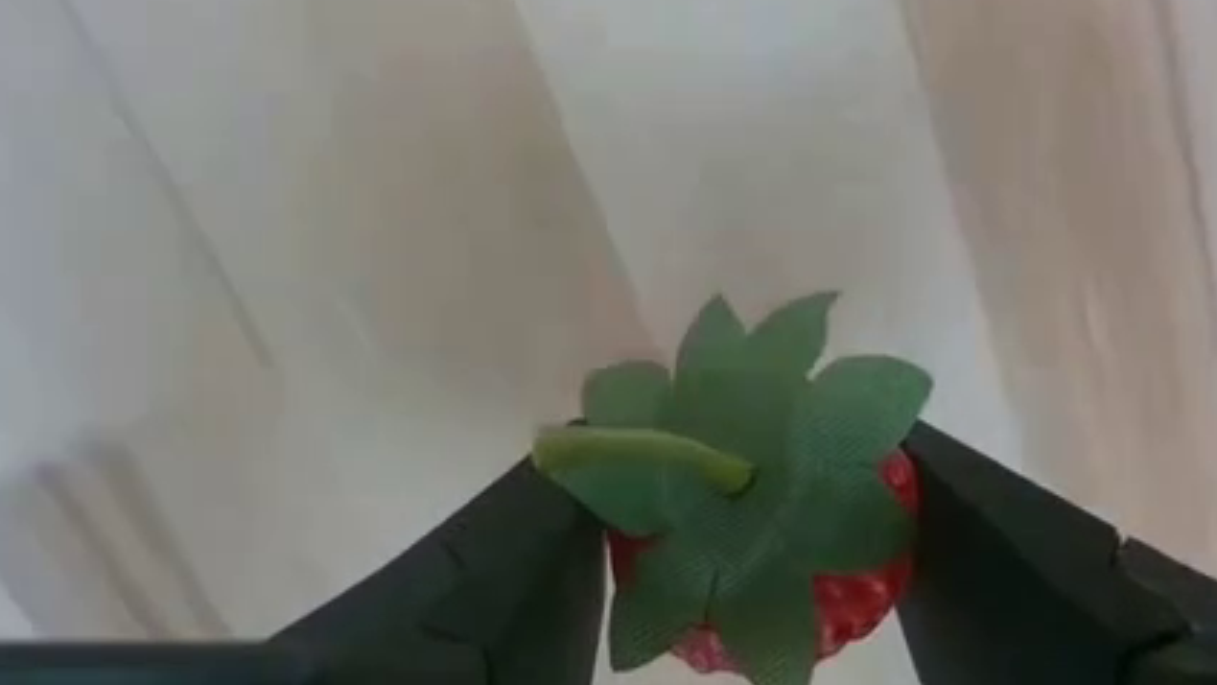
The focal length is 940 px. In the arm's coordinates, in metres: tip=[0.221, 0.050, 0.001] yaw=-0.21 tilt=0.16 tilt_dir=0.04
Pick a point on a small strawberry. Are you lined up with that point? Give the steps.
Small strawberry: pixel (746, 525)
Where the gripper would land: (748, 454)
Error right in the picture ≈ -0.005 m
Error up in the picture ≈ 0.004 m
Picture right, in the arm's axes = (cos(yaw), sin(yaw)) = (cos(-0.21), sin(-0.21)) = (0.978, -0.208)
Picture up, in the arm's axes = (-sin(yaw), cos(yaw)) = (0.208, 0.978)
Move = error right · picture right + error up · picture up = -0.005 · (0.978, -0.208) + 0.004 · (0.208, 0.978) = (-0.004, 0.005) m
Target = tip + move = (0.221, 0.050) + (-0.004, 0.005) = (0.217, 0.055) m
Distance to move = √((-0.004)² + 0.005²) = 0.006 m
Lined up (within 0.02 m)? 0.006 < 0.02, so yes
